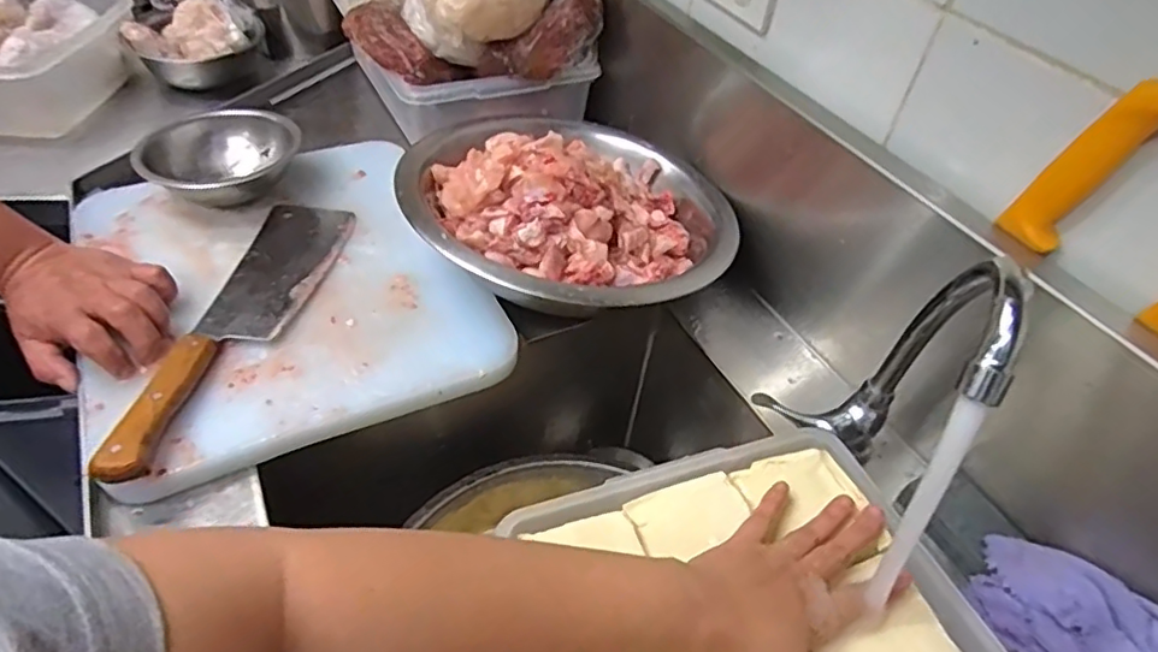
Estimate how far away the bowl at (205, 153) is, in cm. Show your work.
Edge pixels: (130, 154), (296, 154)
Actual span ≈ 17.4 cm
Span in the image = 296 - 130 = 166 px
Focal length ≈ 680 px
Depth = focal length × actual span / span in the image = 680 × 17.4 / 166 = 71.3 cm
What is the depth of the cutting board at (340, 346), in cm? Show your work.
Edge pixels: (82, 447), (498, 303)
Actual span ≈ 42.0 cm
Span in the image = √((498 - 82)² + (447 - 303)²) = 440 px
Depth = focal length × actual span / span in the image = 680 × 42.0 / 440 = 64.9 cm
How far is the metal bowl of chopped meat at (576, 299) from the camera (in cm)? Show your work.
Edge pixels: (394, 194), (740, 242)
Actual span ≈ 34.6 cm
Span in the image = √((740 - 394)² + (242 - 194)²) = 349 px
Depth = focal length × actual span / span in the image = 680 × 34.6 / 349 = 67.4 cm
